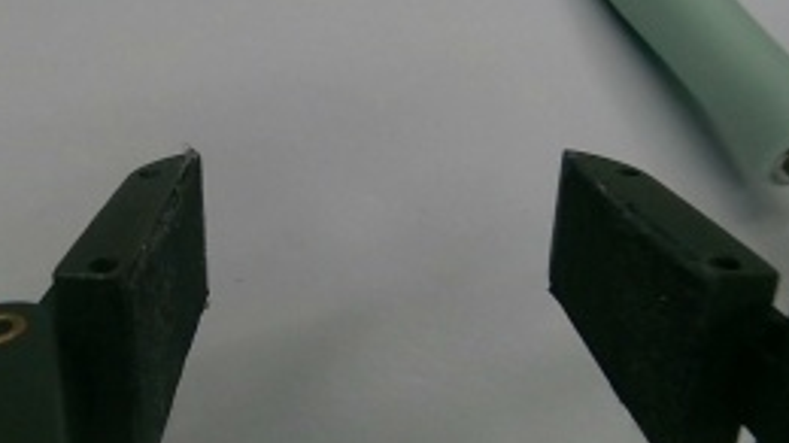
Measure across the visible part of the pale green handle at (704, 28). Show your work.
Actual span ≈ 2.3 cm
Edge pixels: (667, 66), (734, 0)
Apparent span = √((734 - 667)² + (66 - 0)²) = 94 px
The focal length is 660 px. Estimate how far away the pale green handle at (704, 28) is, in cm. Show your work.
Depth = focal length × actual span / apparent span = 660 × 2.3 / 94 = 16.1 cm
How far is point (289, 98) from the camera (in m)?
0.179
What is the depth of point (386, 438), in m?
0.125
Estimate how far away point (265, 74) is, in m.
0.184
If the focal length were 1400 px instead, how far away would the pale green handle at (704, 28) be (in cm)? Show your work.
Depth = focal length × actual span / apparent span = 1400 × 2.3 / 94 = 34.3 cm
